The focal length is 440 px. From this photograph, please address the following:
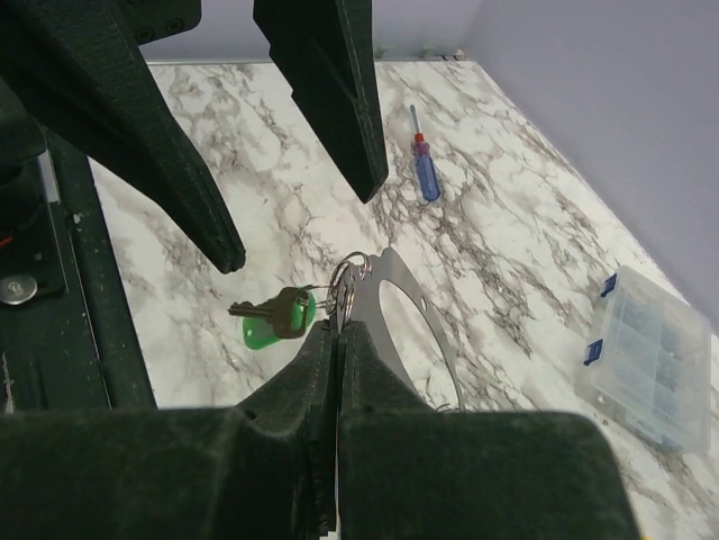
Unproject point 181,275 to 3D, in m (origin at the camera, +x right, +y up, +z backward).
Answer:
(-0.179, -0.002, -0.432)

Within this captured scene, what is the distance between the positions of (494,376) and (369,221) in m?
0.232

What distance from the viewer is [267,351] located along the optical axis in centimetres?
41.5

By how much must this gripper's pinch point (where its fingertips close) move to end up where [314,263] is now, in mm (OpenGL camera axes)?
(-48, 30, -336)

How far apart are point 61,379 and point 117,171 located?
0.309 m

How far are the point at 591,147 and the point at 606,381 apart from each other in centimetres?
43.9

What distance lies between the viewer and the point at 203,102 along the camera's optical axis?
57.6cm

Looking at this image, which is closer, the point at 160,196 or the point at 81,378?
the point at 160,196

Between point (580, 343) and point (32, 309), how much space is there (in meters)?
0.576

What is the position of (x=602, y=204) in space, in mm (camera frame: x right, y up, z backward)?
(395, 114, -720)

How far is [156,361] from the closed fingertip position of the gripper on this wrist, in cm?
29.5

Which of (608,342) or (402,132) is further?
(402,132)

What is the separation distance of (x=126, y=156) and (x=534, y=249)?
0.573m

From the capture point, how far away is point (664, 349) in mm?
513

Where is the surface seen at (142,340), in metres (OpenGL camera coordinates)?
(-0.195, -0.059, -0.387)

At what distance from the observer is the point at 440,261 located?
1.778 feet

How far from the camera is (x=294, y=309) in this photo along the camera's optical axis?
7.99 inches

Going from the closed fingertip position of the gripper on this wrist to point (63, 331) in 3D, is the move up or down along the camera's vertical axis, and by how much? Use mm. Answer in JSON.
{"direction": "down", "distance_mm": 30}

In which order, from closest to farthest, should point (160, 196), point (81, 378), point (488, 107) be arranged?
point (160, 196) → point (81, 378) → point (488, 107)

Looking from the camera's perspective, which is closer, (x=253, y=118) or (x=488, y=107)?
(x=253, y=118)

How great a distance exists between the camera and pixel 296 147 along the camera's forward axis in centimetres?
57.9

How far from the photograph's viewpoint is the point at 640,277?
568mm

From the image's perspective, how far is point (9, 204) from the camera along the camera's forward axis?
1.233 ft

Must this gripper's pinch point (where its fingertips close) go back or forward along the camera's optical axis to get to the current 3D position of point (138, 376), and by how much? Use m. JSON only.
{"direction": "forward", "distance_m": 0.223}

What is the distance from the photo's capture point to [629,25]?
63.5 centimetres

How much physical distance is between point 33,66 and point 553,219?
2.169 ft

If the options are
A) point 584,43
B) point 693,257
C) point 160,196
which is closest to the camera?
point 160,196
